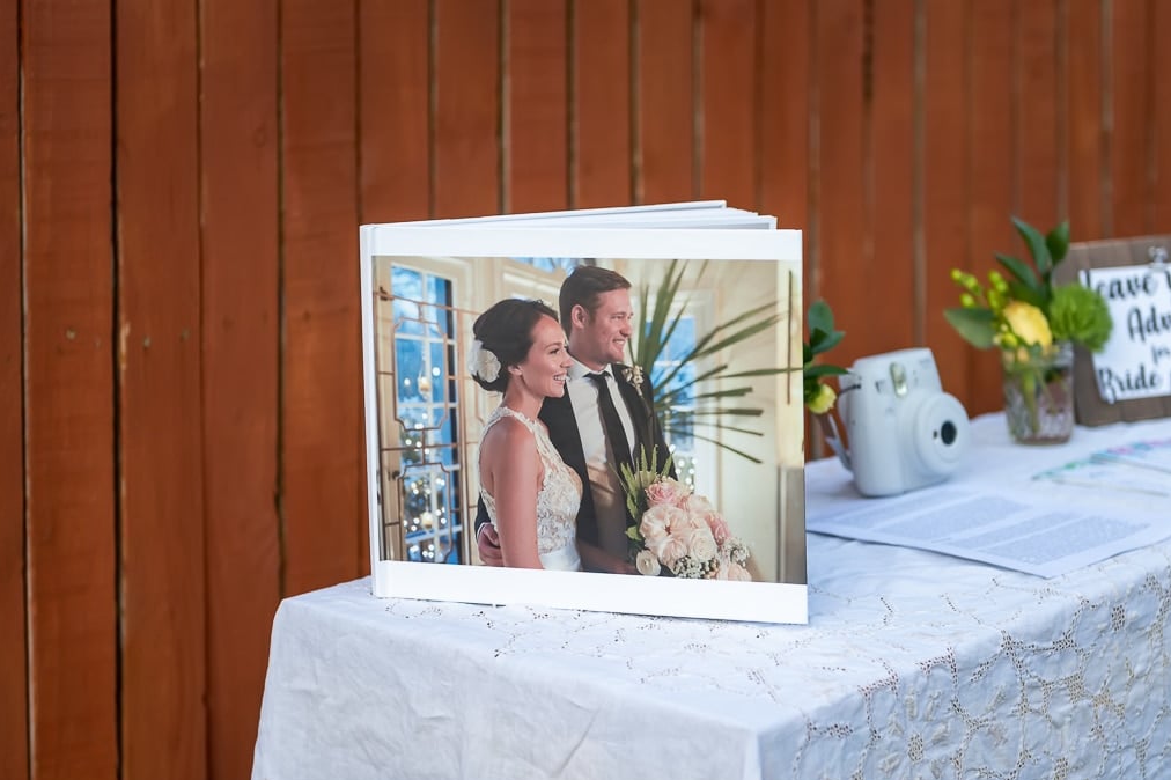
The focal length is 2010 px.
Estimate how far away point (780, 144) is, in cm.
202.1
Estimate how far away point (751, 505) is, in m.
1.239
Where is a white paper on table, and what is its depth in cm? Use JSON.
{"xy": [998, 527], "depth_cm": 150.6}
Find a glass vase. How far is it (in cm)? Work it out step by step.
Pixel: (1039, 394)
Endpoints: (1038, 350), (1039, 444)
Size in the image = sqrt((1039 - 1038)^2 + (444 - 350)^2) = 94 px
Real size ≈ 8.7 cm
Distance from the camera = focal length * real size / size in the image = 2010 * 8.7 / 94 = 186.0 cm
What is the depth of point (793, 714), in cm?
111.3
